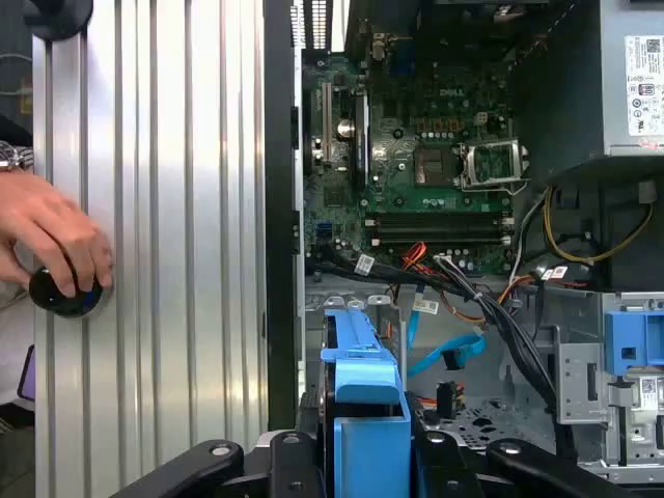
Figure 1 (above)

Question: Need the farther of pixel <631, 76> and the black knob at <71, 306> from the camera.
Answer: The black knob at <71, 306>

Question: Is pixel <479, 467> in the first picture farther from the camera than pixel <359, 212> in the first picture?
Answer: No

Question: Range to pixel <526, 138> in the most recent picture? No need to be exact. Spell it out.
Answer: Forty-three centimetres

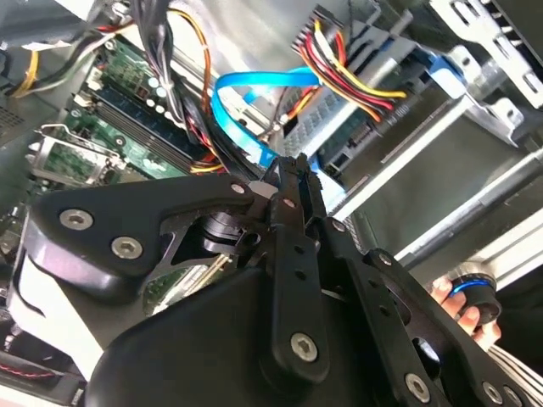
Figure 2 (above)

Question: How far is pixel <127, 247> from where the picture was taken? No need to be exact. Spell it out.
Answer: Seven centimetres

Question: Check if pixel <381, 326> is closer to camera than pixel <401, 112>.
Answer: Yes

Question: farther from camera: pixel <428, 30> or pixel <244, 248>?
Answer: Pixel <428, 30>

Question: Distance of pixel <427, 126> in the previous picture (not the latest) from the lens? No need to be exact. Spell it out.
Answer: Forty-six centimetres

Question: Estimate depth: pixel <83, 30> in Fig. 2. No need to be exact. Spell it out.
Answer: Twenty-one centimetres

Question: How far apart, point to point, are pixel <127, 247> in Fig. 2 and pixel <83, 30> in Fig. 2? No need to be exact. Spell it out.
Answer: Twenty centimetres

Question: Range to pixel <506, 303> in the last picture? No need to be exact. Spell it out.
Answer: Sixty-seven centimetres

